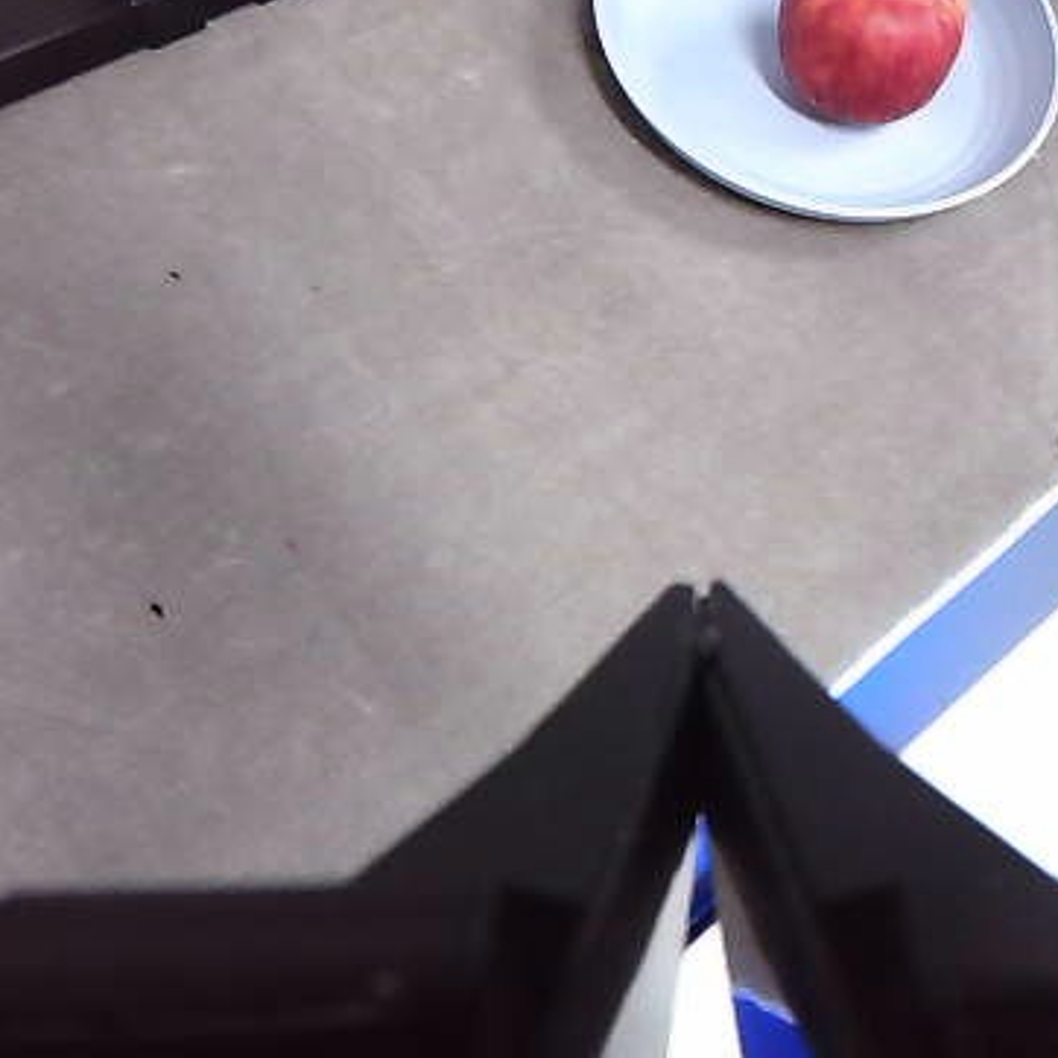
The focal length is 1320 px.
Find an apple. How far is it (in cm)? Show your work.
Location: (872, 7)
Endpoints: (778, 15), (962, 33)
Apparent size = sqrt((962 - 778)^2 + (33 - 15)^2) = 185 px
True size ≈ 7.2 cm
Depth = focal length * true size / apparent size = 1320 * 7.2 / 185 = 51.4 cm
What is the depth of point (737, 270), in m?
0.506
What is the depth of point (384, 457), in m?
0.447
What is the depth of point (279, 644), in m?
0.412
